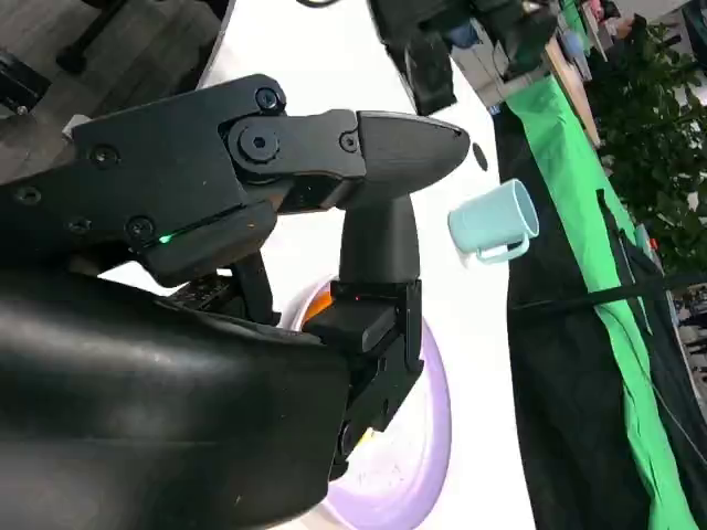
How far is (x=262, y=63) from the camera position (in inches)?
14.70

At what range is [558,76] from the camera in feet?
3.641

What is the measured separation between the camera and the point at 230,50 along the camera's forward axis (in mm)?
346

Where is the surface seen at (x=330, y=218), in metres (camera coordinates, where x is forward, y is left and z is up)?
(0.368, 0.019, 0.038)

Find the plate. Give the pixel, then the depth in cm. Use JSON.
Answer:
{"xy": [415, 463], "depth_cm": 31.6}

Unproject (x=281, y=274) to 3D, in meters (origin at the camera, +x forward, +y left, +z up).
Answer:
(0.301, 0.050, -0.009)

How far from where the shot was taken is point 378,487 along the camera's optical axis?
0.282 metres

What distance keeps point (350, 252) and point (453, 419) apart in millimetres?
300

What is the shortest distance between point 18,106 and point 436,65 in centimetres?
84.9

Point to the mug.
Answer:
[494, 221]

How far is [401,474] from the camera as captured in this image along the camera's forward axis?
0.303 metres

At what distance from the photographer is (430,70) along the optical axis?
0.249 meters

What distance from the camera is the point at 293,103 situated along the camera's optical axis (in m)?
0.383

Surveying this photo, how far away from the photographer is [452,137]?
0.094m
